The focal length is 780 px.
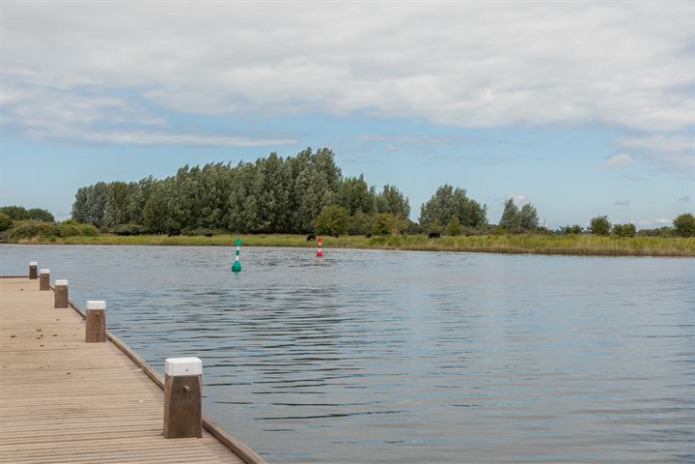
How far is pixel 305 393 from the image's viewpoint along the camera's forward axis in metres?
13.6

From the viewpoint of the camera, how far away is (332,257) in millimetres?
78125

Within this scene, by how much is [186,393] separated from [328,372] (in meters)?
7.32

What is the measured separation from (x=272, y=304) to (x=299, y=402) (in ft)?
57.4

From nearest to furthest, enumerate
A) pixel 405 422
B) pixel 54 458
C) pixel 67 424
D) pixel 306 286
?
pixel 54 458 → pixel 67 424 → pixel 405 422 → pixel 306 286

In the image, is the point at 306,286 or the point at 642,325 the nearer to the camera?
the point at 642,325

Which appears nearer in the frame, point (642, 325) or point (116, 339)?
point (116, 339)

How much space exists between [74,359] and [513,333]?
41.0 feet

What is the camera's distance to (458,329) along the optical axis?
2311 centimetres

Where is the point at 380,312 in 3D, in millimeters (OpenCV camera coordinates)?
(1171, 2835, 27500)

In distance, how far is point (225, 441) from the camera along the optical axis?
328 inches

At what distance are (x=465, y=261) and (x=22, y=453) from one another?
6265 cm

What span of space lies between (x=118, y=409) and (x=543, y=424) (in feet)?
19.9

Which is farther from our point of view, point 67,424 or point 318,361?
point 318,361

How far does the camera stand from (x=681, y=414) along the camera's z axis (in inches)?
489

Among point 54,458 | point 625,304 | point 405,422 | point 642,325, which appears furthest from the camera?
point 625,304

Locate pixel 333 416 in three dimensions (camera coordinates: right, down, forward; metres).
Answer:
(-0.21, 2.81, 11.97)

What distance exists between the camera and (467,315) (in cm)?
2698

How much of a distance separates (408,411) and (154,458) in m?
5.44

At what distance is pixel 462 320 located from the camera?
25.5 meters

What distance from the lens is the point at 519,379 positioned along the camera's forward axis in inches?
597

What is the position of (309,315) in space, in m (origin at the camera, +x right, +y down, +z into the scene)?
(-1.30, 2.84, 26.61)

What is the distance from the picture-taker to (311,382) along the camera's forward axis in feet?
48.0
